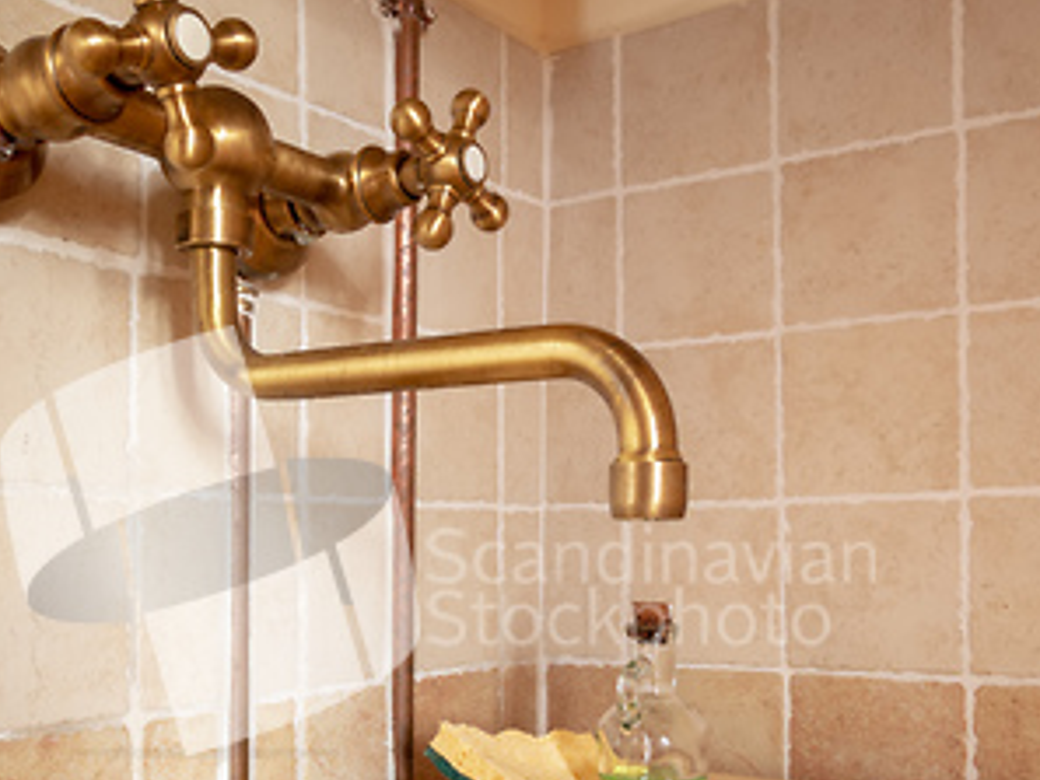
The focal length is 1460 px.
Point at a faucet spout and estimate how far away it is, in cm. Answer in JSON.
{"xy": [456, 369], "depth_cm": 61.7}
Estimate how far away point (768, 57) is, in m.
0.976
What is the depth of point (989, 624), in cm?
88.9
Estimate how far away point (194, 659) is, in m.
0.788
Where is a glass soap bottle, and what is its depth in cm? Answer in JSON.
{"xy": [653, 750], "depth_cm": 80.4}
